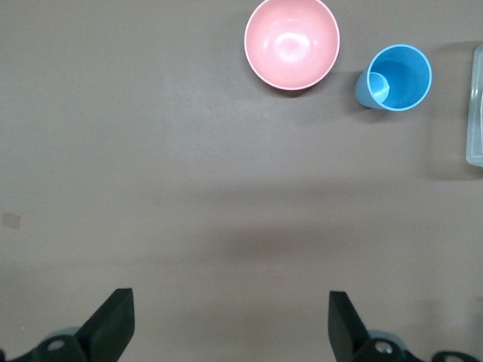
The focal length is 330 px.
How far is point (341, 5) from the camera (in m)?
0.509
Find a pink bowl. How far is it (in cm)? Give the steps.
Position in the image: (292, 39)
Opposite edges: (244, 41), (340, 41)
Size in the image = 340 - 244 = 96 px
Actual size: about 13.6 cm
Depth = focal length * actual size / size in the image = 330 * 13.6 / 96 = 46.8 cm
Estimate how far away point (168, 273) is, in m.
0.563
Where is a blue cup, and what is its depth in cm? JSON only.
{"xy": [397, 77], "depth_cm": 48.8}
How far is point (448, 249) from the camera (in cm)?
55.4
